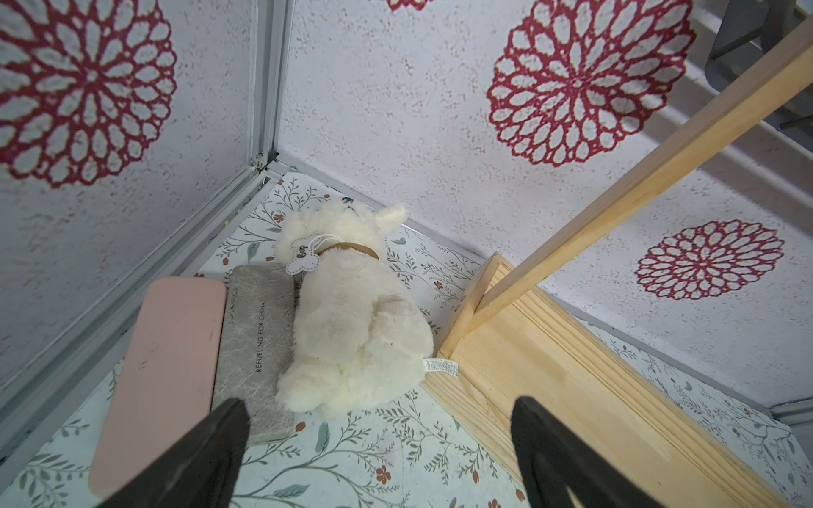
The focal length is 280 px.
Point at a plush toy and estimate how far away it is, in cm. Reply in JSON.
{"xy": [355, 316], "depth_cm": 22.9}
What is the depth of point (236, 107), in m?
0.392
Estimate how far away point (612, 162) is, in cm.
40.1
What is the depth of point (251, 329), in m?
0.273
